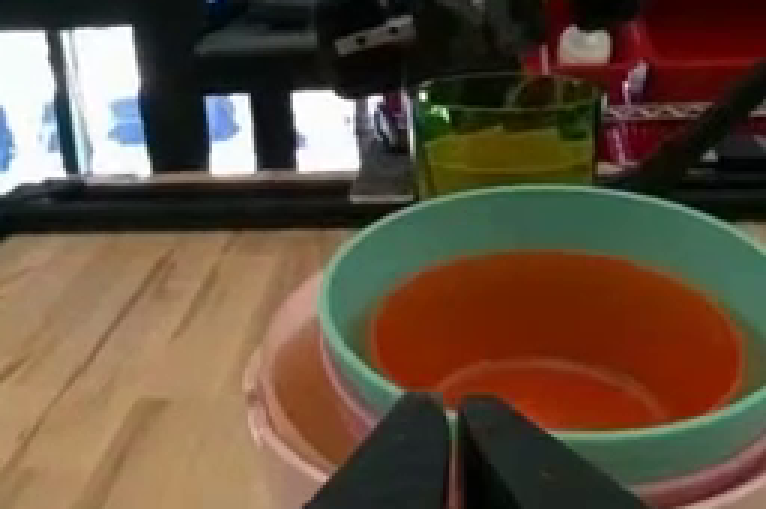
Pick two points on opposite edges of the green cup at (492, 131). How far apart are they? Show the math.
True size ≈ 9.8 cm
Edges: (411, 138), (599, 123)
Size in pixels = √((599 - 411)² + (138 - 123)²) = 189 px
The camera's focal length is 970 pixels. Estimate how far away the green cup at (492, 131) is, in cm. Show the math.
Distance from the camera = focal length × true size / size in pixels = 970 × 9.8 / 189 = 50.3 cm
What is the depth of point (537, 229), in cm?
37.3
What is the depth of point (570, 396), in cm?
36.7
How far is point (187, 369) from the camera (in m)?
0.527
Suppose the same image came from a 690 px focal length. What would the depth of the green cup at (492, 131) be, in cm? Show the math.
Distance from the camera = focal length × true size / size in pixels = 690 × 9.8 / 189 = 35.8 cm
